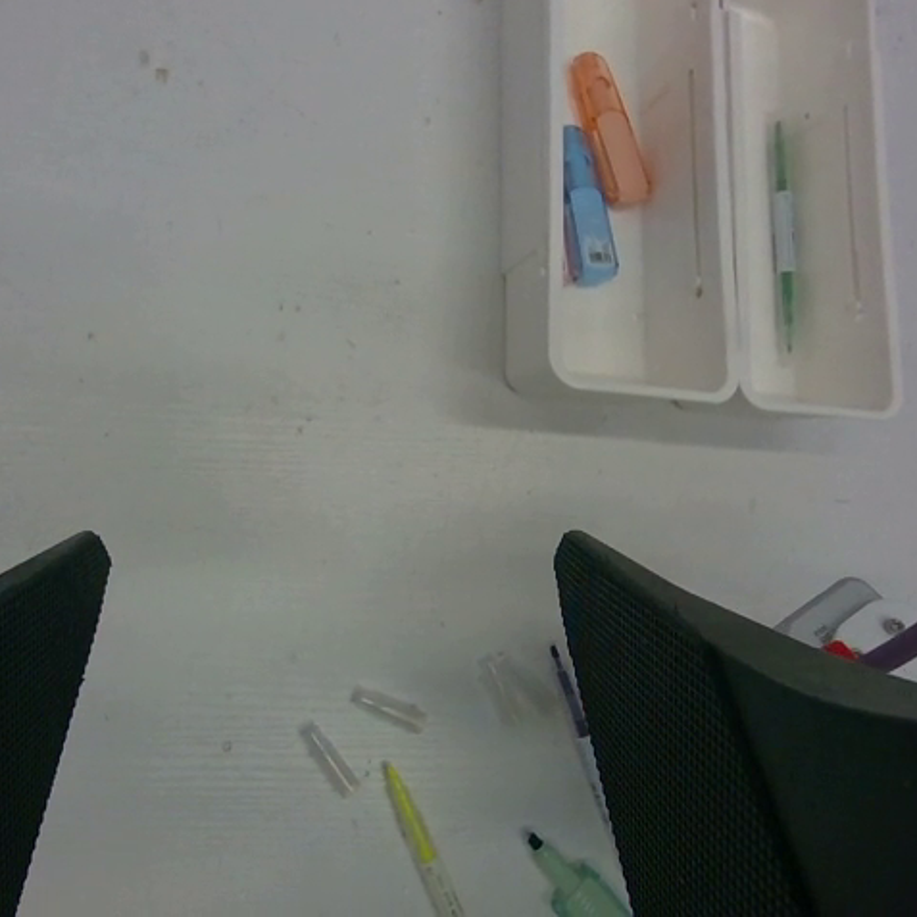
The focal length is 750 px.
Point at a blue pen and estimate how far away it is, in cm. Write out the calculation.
Location: (589, 229)
Opposite edges: (573, 125), (596, 284)
Size in pixels = √((596 - 573)² + (284 - 125)²) = 161 px
Physical size ≈ 8.7 cm
Distance = focal length × physical size / size in pixels = 750 × 8.7 / 161 = 40.5 cm
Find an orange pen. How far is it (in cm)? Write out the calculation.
Location: (596, 99)
Opposite edges: (585, 55), (632, 204)
Size in pixels = √((632 - 585)² + (204 - 55)²) = 156 px
Physical size ≈ 8.5 cm
Distance = focal length × physical size / size in pixels = 750 × 8.5 / 156 = 40.9 cm
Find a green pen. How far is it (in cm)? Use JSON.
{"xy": [785, 206], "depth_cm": 42.5}
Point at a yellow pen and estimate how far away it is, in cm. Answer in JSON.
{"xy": [421, 858], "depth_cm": 33.7}
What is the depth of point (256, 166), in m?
0.36
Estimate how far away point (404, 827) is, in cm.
33.7
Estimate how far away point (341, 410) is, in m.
0.35
